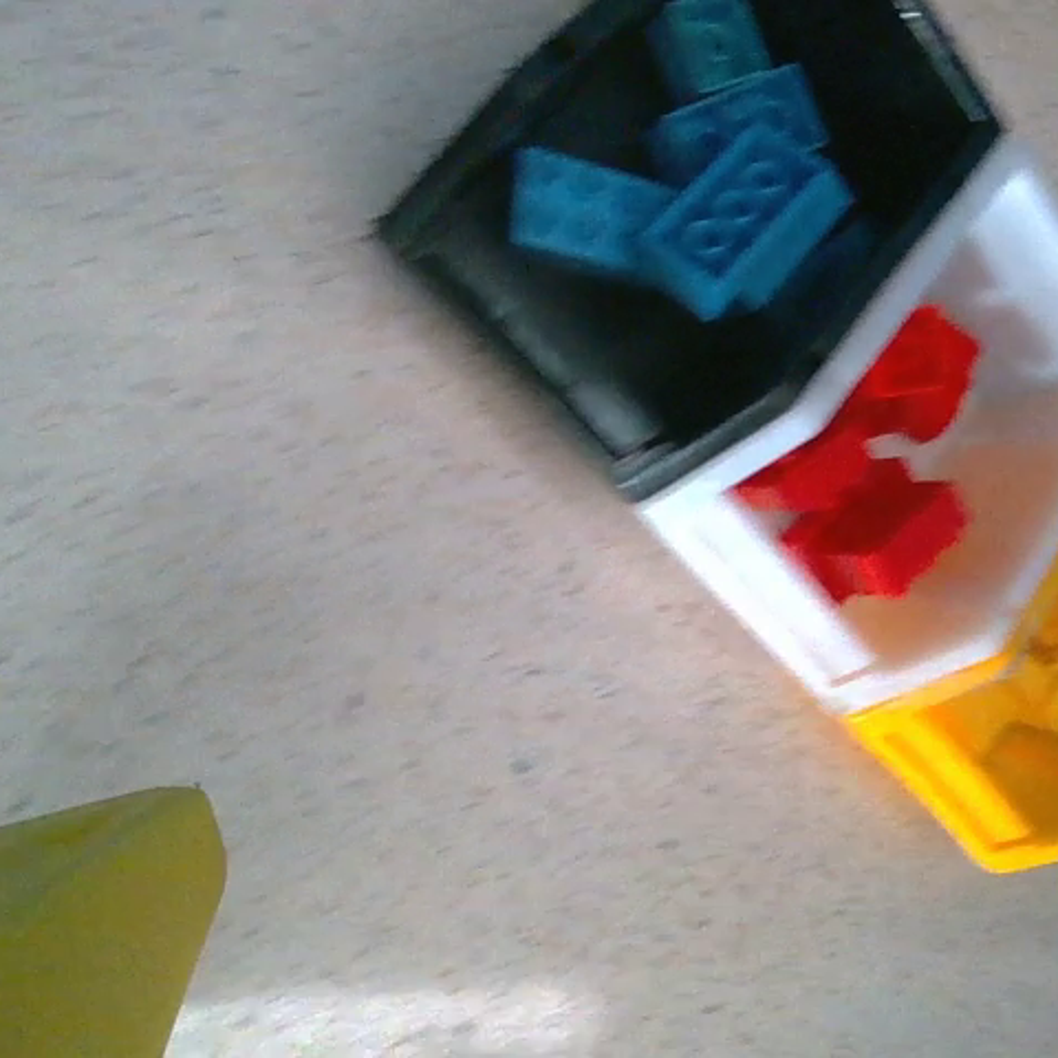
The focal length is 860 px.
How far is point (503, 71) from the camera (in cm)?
29.7
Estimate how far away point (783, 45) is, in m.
0.315
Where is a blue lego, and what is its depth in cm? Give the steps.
Pixel: (576, 210)
Endpoints: (514, 190), (639, 232)
Span in pixels = sqrt((639 - 514)**2 + (232 - 190)**2) = 132 px
Physical span ~ 4.4 cm
Distance = focal length * physical span / span in pixels = 860 * 4.4 / 132 = 28.7 cm
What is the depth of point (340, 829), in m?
0.279
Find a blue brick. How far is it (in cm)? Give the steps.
Pixel: (743, 225)
Endpoints: (678, 297), (812, 154)
Span in pixels = sqrt((812 - 678)**2 + (297 - 154)**2) = 196 px
Physical span ~ 6.9 cm
Distance = focal length * physical span / span in pixels = 860 * 6.9 / 196 = 30.3 cm
